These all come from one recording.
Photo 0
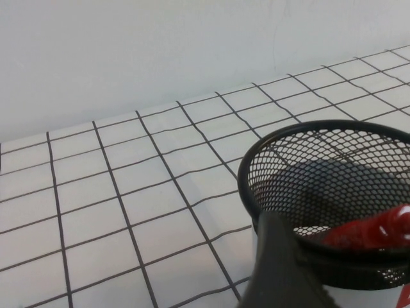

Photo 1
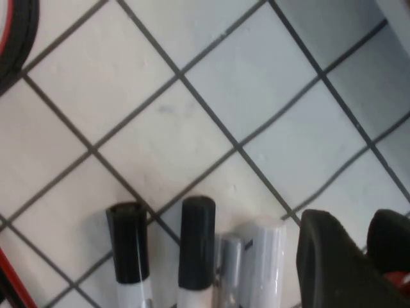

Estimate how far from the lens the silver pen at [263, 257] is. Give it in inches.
It's 6.5 inches away.
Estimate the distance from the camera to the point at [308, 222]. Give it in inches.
About 4.1 inches from the camera.
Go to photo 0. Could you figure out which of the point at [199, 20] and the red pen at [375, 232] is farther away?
Looks like the point at [199, 20].
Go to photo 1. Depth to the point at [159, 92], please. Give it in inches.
About 6.3 inches.
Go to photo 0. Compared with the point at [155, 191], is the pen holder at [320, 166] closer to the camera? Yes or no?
Yes.
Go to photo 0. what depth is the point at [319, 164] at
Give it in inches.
Roughly 8.3 inches from the viewpoint.
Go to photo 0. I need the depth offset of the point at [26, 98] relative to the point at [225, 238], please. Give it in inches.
Something like 5.2 inches.
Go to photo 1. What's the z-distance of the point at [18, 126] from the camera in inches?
Depth: 6.2 inches.
